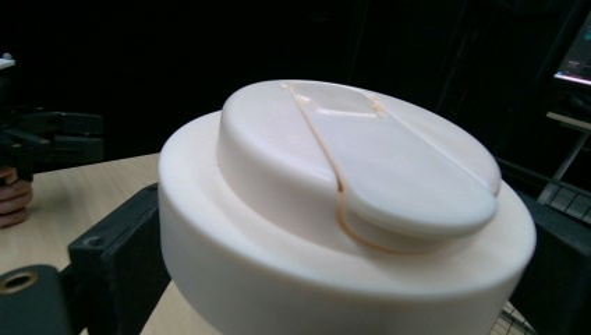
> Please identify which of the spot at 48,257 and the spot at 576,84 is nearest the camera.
The spot at 48,257 is in front.
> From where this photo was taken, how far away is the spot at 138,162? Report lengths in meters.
Roughly 0.50 metres from the viewpoint.
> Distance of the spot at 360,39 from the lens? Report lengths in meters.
About 1.46 metres from the camera.
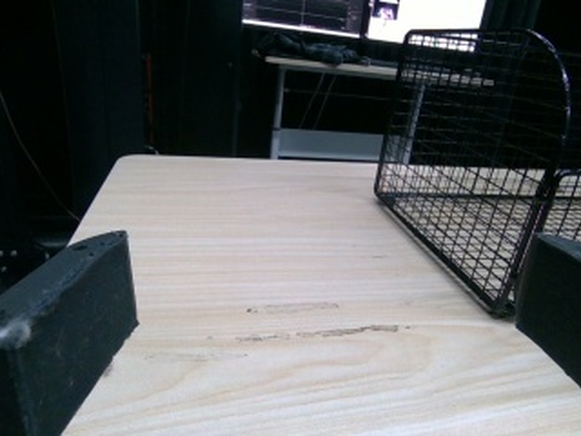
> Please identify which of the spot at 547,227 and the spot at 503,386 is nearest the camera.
The spot at 503,386 is in front.
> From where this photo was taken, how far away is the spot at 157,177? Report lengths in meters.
Roughly 0.43 metres from the viewpoint.
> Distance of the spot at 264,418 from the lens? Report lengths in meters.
About 0.17 metres from the camera.
